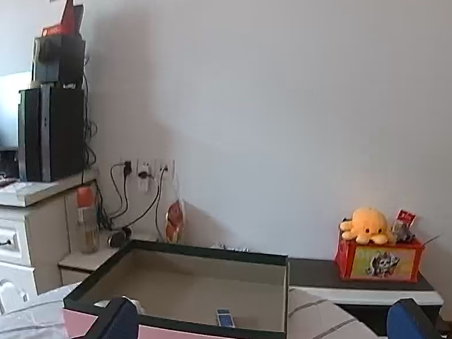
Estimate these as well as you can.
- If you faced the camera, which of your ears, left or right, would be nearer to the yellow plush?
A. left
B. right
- A
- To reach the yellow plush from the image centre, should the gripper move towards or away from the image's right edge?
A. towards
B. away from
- A
